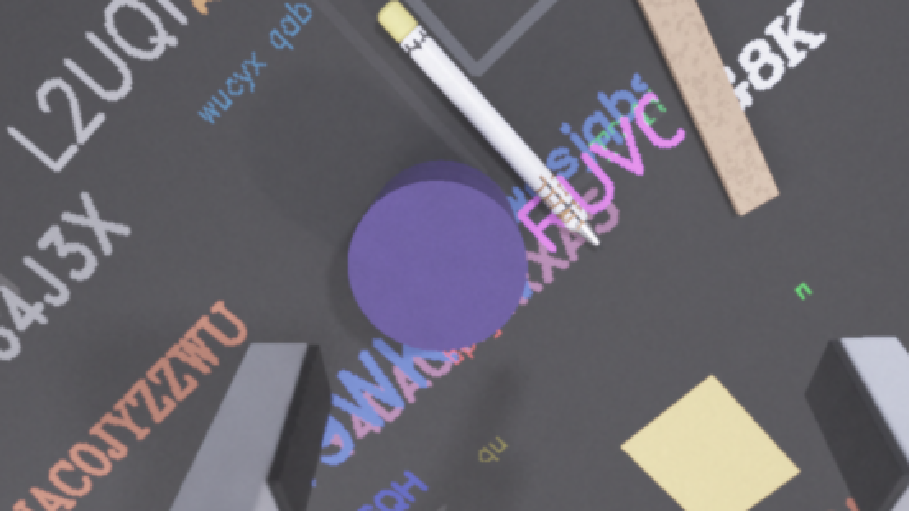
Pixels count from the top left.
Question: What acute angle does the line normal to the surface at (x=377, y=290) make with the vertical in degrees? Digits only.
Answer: 0

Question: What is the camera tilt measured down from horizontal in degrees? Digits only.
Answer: 74

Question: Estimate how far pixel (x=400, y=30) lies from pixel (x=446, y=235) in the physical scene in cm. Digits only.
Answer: 5.8

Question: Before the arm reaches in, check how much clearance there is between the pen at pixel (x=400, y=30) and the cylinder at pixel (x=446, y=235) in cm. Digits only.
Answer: 0.7

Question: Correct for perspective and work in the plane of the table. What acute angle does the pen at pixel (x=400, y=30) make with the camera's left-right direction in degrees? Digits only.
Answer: 46

